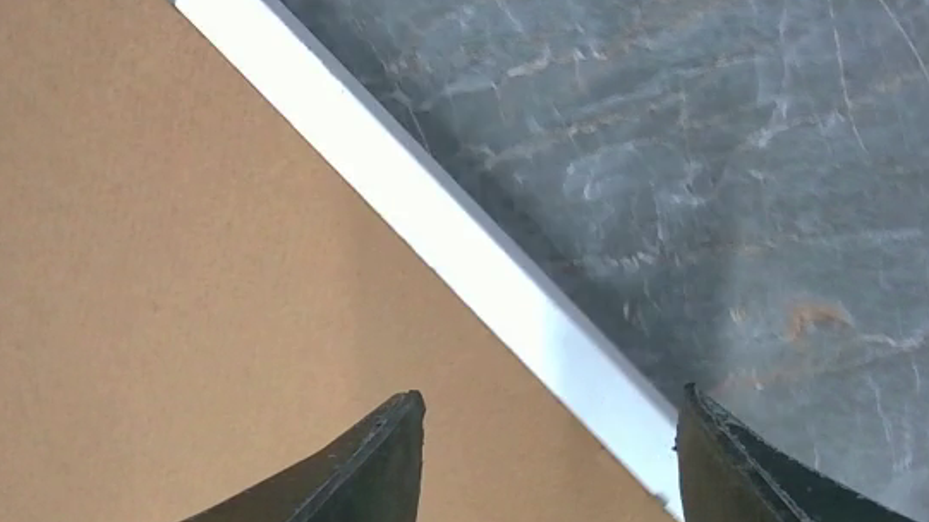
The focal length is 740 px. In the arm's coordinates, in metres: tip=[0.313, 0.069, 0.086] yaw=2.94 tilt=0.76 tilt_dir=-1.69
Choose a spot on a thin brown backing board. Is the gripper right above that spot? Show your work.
Thin brown backing board: pixel (133, 308)
Where the gripper would land: (569, 351)
Offset right in the image ≈ -0.137 m
Offset up in the image ≈ 0.011 m
Image right, in the arm's axes = (cos(yaw), sin(yaw)) = (cos(2.94), sin(2.94)) = (-0.980, 0.200)
Image up, in the arm's axes = (-sin(yaw), cos(yaw)) = (-0.200, -0.980)
Move = offset right · image right + offset up · image up = -0.137 · (-0.980, 0.200) + 0.011 · (-0.200, -0.980) = (0.132, -0.038) m
Goal = tip + move = (0.313, 0.069) + (0.132, -0.038) = (0.445, 0.031) m
Distance to move = √(0.132² + (-0.038)²) = 0.137 m
Lined up (within 0.02 m)? 0.137 ≥ 0.02, so no
